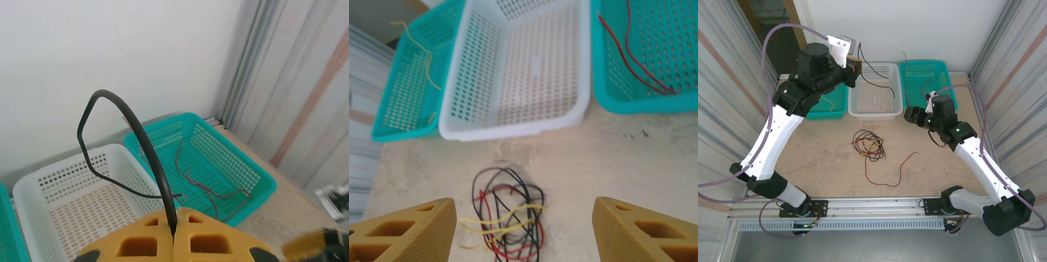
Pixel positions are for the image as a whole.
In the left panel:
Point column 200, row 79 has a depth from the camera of 83.1 cm.
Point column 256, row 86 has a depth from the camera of 81.9 cm.
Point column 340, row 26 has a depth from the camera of 58.1 cm.
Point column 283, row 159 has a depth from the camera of 82.5 cm.
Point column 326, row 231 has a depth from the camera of 32.7 cm.
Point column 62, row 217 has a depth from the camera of 56.1 cm.
